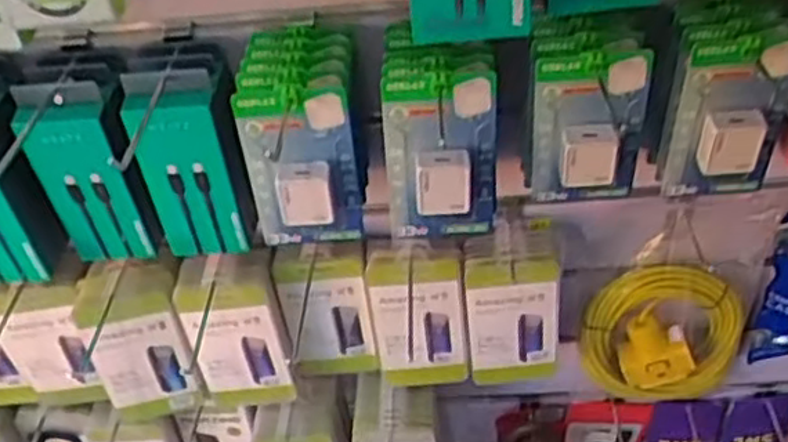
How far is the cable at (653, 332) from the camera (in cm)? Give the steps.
Opposite edges: (580, 332), (743, 332)
Actual size ≈ 17.7 cm
Size in pixels = 743 - 580 = 163 px
Focal length ≈ 850 px
Depth = focal length × actual size / size in pixels = 850 × 17.7 / 163 = 92.3 cm
